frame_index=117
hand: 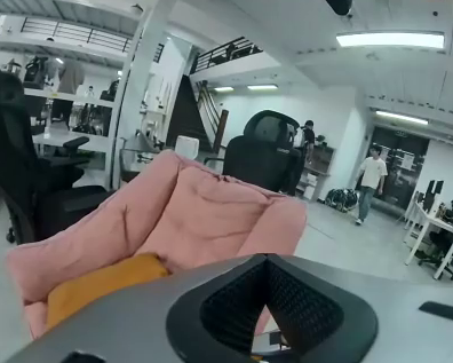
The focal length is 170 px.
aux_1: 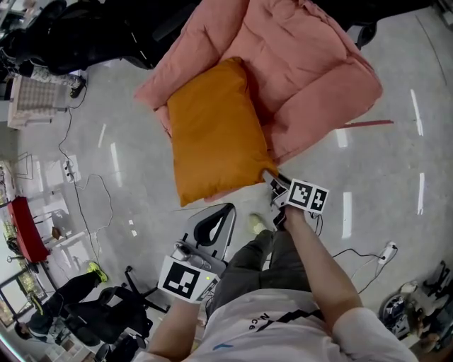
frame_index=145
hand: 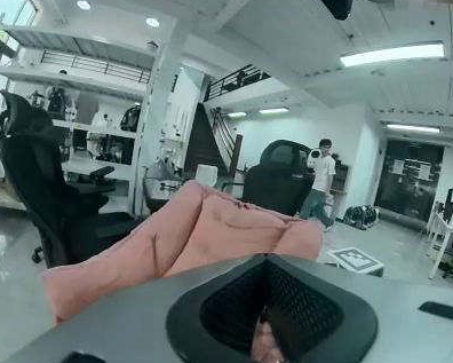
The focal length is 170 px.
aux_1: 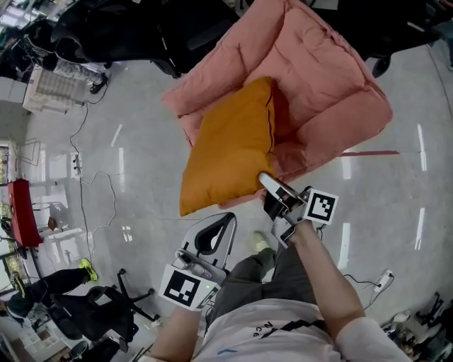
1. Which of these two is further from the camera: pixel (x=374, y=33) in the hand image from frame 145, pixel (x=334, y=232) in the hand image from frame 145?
pixel (x=334, y=232) in the hand image from frame 145
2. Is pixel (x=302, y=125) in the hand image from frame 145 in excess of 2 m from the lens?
yes
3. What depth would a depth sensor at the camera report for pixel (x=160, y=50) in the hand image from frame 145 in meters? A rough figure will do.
1.6 m
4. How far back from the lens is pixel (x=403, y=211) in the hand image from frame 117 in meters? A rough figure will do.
3.8 m
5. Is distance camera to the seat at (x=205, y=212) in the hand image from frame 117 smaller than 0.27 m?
no
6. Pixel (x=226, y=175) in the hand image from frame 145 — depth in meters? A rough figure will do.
6.0 m
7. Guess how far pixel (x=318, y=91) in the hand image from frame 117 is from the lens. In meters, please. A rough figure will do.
3.7 m
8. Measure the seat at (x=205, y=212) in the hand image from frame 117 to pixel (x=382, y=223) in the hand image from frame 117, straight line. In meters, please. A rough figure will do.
4.8 m
